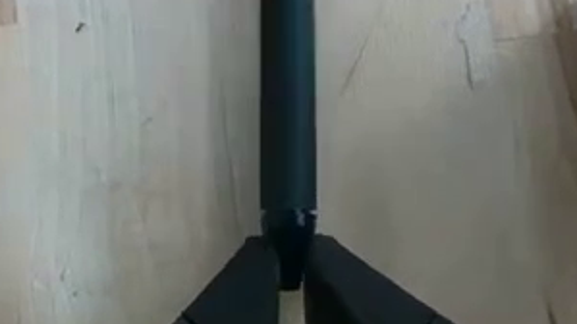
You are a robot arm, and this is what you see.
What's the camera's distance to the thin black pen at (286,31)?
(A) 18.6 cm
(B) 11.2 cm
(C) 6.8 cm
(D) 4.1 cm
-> (B)
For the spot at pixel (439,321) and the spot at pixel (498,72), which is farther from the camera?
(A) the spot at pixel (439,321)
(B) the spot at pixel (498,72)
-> (B)
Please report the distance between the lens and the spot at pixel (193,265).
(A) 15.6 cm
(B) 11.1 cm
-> (B)
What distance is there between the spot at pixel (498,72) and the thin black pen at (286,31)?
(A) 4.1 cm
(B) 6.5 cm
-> (A)
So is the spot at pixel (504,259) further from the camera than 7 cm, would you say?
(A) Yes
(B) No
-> (A)
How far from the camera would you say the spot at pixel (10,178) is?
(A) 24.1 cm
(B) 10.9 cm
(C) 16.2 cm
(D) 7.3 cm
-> (B)
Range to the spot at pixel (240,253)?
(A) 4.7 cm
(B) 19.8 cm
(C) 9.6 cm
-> (C)
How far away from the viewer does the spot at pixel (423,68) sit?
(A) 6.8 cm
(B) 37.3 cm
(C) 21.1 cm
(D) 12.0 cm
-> (D)
